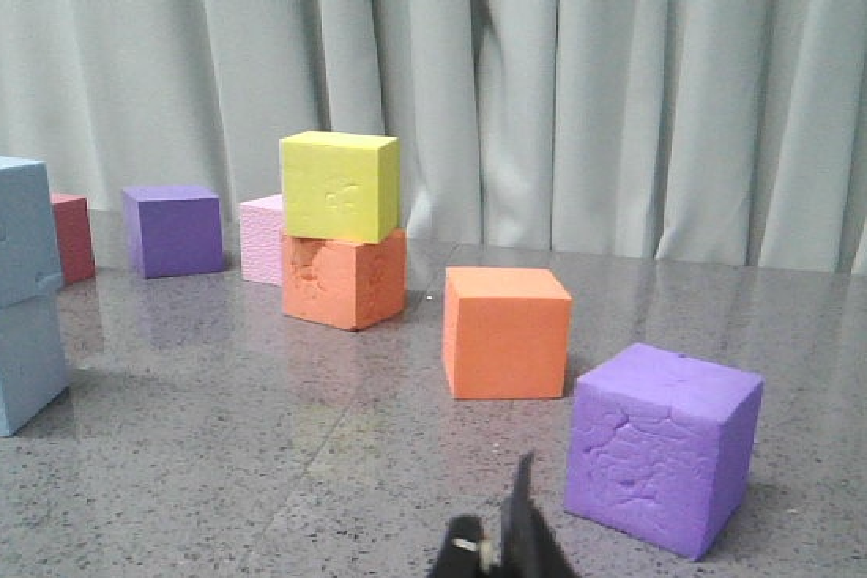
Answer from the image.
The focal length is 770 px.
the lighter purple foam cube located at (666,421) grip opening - 7.5 centimetres.
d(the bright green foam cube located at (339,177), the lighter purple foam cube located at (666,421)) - 28.6 centimetres.
